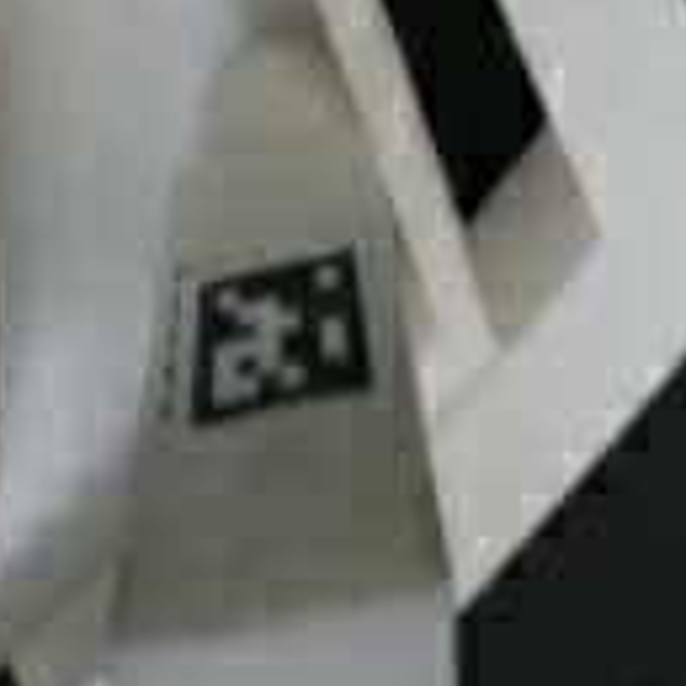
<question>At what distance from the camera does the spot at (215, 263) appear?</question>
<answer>10.9 centimeters</answer>
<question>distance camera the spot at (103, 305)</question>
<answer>16.2 centimeters</answer>
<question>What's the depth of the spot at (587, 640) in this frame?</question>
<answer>20.1 centimeters</answer>
